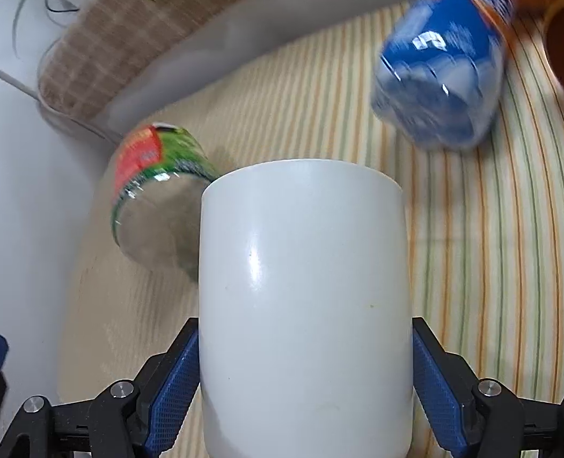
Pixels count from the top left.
So is the surface at <160, 230> further from the camera than 8 cm, would you say? Write 1 for yes and 0 for no.

1

What distance separates the surface at <138, 175> from the camera? Use centimeters.

Maybe 18.6 cm.

Say the depth of the surface at <537, 273>. Use centimeters.

The camera is 11.4 cm from the surface at <537, 273>.

Distance from the surface at <484, 343> to the surface at <138, 175>? Use centimeters.

Around 20.6 cm.

Need the closer of the surface at <218, 232> and the surface at <484, 343> to the camera.

Closer: the surface at <218, 232>

